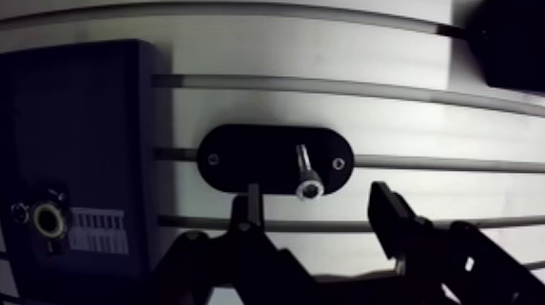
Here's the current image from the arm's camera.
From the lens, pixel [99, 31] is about 22.4 centimeters away.
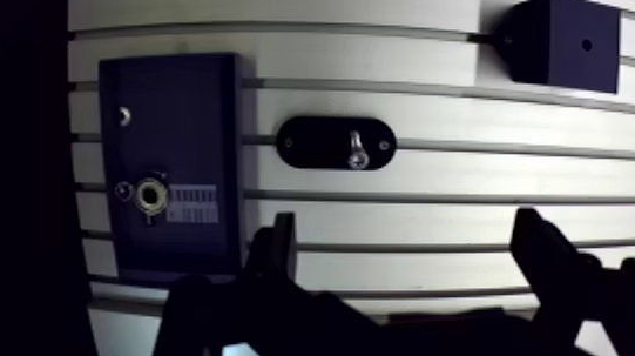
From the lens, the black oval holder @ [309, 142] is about 38.7 centimeters away.
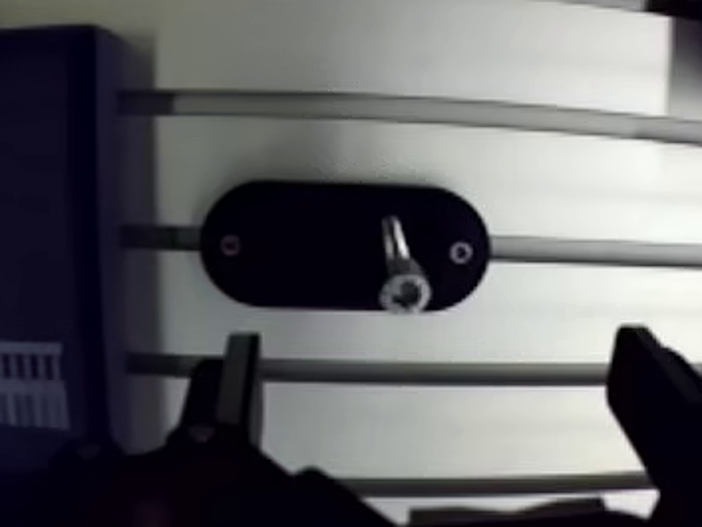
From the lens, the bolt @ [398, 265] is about 23.3 centimeters away.
